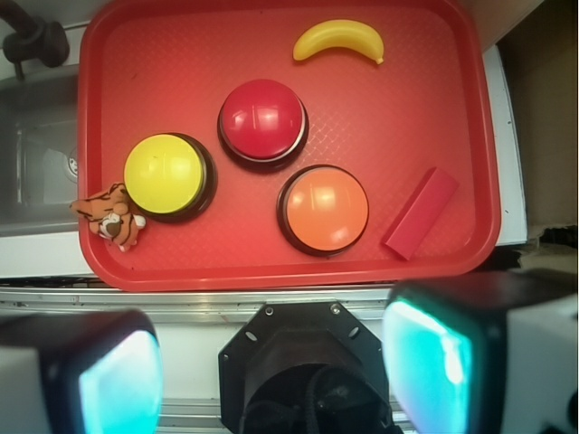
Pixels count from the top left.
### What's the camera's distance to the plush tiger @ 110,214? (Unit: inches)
11.2 inches

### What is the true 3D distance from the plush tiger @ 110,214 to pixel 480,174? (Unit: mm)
380 millimeters

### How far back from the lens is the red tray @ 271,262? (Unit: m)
0.304 meters

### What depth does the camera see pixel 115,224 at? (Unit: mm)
284 millimeters

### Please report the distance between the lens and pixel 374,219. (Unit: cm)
30.5 centimeters

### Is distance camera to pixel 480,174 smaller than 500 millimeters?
Yes

